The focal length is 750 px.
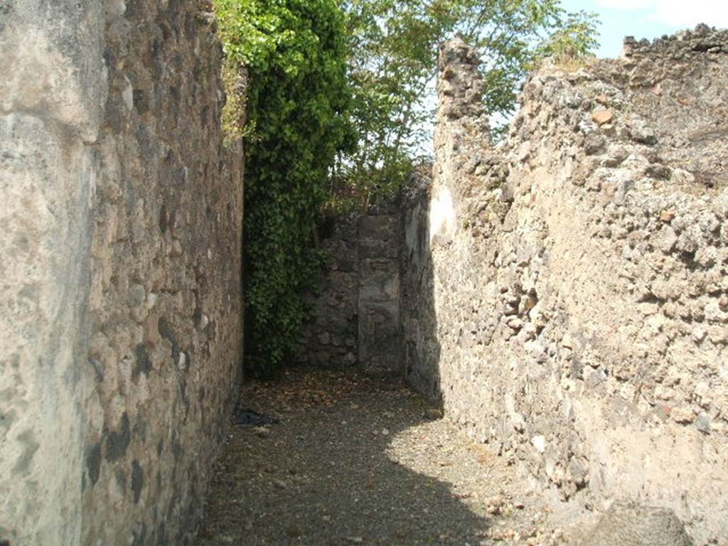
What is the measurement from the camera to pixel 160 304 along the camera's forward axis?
311cm

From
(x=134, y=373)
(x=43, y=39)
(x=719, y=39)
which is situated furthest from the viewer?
(x=719, y=39)

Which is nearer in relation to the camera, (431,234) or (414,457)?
(414,457)

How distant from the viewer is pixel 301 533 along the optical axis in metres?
3.93

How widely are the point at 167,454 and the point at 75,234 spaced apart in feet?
4.77

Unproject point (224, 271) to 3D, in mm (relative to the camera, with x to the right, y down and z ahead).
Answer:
(-1105, -8, 5961)

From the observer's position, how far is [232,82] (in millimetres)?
6324

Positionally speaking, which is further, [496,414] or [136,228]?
[496,414]

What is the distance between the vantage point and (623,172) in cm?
386

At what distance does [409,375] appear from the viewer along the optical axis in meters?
8.95

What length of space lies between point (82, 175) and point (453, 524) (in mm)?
2954

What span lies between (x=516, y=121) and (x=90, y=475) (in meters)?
4.11

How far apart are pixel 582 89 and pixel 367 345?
586 cm

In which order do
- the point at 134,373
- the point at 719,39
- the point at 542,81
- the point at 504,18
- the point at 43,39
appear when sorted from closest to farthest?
the point at 43,39 → the point at 134,373 → the point at 542,81 → the point at 719,39 → the point at 504,18

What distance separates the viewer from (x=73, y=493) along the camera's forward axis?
2.00m

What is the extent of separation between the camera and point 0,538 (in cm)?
177

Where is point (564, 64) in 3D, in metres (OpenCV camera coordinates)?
(1.34, -1.39, 5.04)

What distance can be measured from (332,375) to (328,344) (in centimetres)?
69

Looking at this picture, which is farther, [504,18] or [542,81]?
[504,18]

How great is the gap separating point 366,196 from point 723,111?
4536mm

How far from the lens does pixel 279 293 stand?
8.55 metres

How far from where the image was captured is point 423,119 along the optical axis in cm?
1296

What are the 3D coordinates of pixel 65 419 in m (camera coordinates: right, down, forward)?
(-0.78, 0.38, 1.97)
